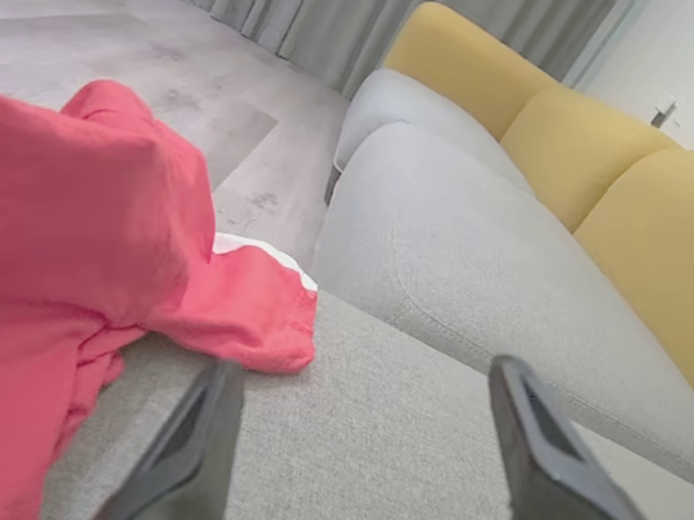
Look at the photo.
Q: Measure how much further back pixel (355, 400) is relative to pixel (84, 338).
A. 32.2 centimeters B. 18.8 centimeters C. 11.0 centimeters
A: C
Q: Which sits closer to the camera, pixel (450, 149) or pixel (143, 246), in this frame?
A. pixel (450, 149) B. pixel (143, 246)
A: B
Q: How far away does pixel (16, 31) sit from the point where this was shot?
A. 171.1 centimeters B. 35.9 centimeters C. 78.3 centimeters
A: A
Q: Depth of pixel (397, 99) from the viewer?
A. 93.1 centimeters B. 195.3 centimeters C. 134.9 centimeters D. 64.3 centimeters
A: B
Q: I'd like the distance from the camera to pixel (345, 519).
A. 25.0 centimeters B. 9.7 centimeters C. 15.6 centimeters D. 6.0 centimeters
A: A
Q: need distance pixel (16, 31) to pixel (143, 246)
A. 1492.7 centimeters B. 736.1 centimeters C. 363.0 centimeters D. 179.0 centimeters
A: D
